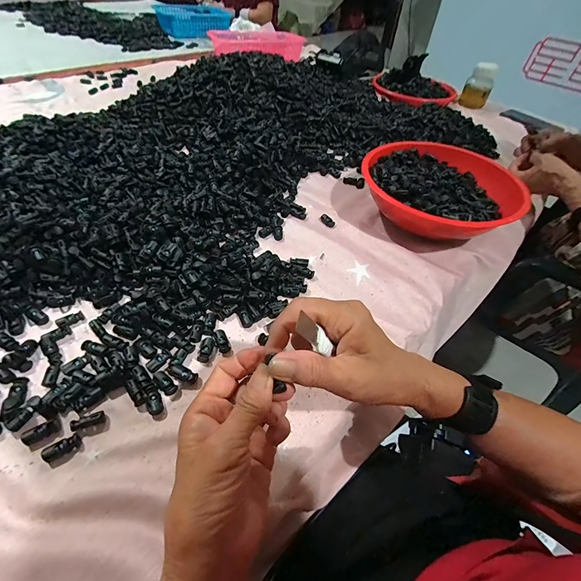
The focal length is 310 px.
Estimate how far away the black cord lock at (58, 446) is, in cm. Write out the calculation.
Edge pixels: (41, 458), (81, 439)
Physical size ≈ 3.9 cm
Size in pixels = √((81 - 41)² + (458 - 439)²) = 44 px
Distance from the camera = focal length · physical size / size in pixels = 310 · 3.9 / 44 = 27.5 cm
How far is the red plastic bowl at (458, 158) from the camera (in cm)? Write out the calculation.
Edge pixels: (369, 190), (528, 190)
Physical size ≈ 26.7 cm
Size in pixels = 528 - 369 = 159 px
Distance from the camera = focal length · physical size / size in pixels = 310 · 26.7 / 159 = 52.1 cm
